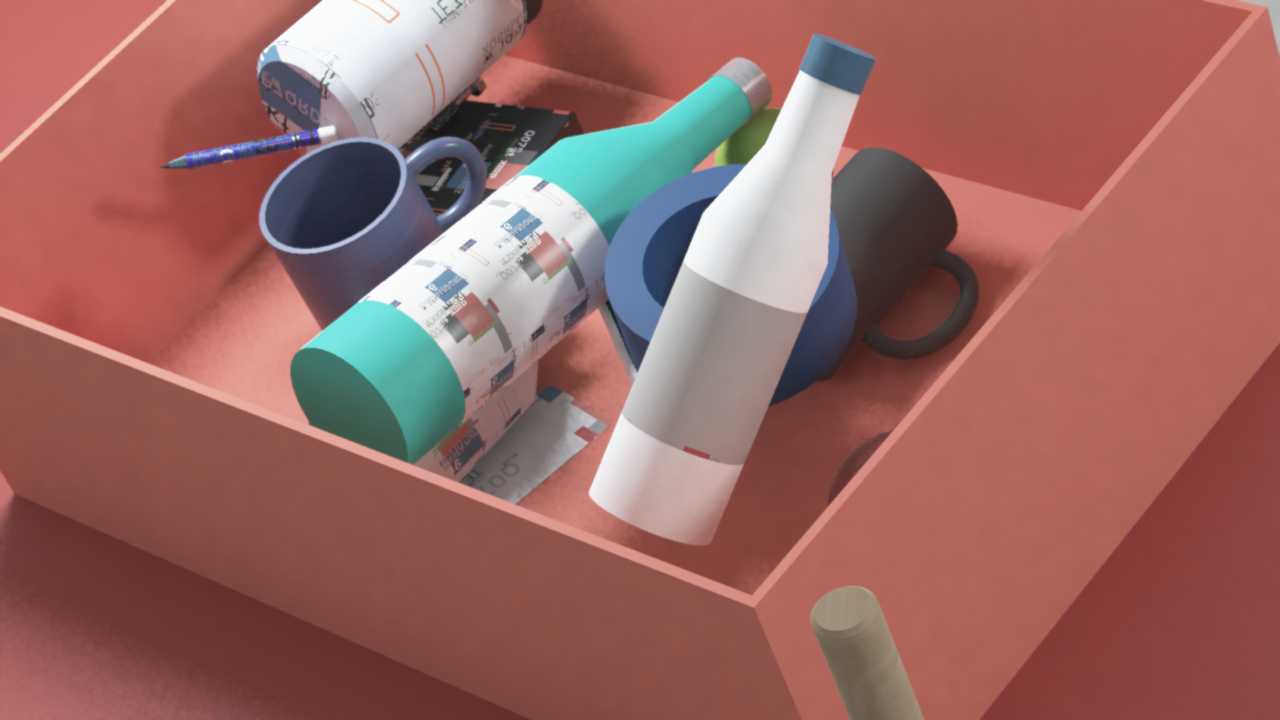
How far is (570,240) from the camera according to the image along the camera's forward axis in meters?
1.661

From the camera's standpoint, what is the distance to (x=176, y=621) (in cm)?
177.8

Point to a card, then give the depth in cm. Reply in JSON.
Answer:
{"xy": [536, 446], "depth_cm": 178.4}

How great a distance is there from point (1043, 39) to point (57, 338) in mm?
507

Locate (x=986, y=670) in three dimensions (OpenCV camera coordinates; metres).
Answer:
(0.156, 0.139, 1.553)

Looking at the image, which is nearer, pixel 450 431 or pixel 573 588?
pixel 573 588

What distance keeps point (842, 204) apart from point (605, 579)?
0.332 m

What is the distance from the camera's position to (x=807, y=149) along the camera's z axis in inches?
60.07

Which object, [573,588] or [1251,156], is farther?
[1251,156]

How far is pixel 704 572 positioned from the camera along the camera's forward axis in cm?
167.9

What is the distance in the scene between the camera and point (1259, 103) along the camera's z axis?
160.6 cm

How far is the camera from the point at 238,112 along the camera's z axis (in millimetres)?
1943

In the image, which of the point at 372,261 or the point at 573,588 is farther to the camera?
the point at 372,261

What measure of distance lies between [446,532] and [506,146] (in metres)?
0.403

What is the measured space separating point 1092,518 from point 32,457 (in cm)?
58.7

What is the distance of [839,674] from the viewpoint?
1.195 metres

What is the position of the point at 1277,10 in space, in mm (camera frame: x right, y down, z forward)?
(623, -342, 3379)

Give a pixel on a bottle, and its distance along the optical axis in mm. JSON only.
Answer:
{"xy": [504, 279], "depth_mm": 1639}

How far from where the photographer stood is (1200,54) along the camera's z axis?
5.369 ft
